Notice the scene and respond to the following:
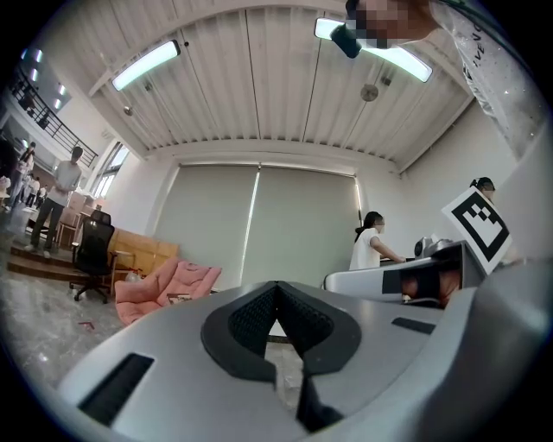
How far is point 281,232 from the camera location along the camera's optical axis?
69.77 inches

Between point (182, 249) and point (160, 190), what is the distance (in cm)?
116.4

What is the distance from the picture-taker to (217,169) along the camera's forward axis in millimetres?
2154

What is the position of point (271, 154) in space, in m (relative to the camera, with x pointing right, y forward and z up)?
(-0.055, 1.999, 1.068)

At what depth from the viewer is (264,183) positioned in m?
2.037

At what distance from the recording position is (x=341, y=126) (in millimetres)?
1546

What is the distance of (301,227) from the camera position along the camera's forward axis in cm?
179.1

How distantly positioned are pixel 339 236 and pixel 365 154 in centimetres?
156.3

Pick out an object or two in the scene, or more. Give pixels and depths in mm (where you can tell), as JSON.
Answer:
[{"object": "armchair", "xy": [159, 290]}, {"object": "book", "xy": [179, 297], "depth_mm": 672}]

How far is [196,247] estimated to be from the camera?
1.724 m

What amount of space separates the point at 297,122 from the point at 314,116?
249 millimetres

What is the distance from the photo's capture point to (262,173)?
6.909 feet

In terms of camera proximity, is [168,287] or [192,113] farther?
[192,113]

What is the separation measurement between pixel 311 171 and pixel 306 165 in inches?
5.50

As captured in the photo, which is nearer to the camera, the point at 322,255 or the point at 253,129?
the point at 322,255

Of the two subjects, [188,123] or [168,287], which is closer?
[168,287]

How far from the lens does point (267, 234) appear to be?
176.7 cm

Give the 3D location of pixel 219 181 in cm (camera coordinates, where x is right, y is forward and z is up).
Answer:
(-93.6, 206.8, 63.7)
